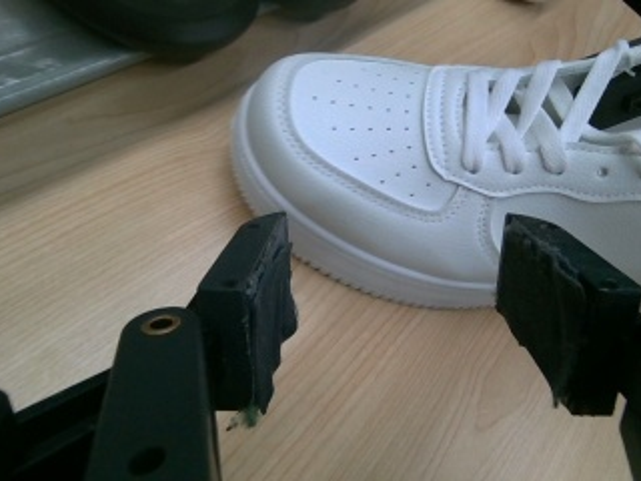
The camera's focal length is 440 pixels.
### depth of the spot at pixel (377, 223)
17 centimeters

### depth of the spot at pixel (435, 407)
19 centimeters

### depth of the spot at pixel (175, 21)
19 centimeters

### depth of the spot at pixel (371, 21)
29 centimeters

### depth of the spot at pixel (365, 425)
18 centimeters

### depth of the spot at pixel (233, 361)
8 centimeters

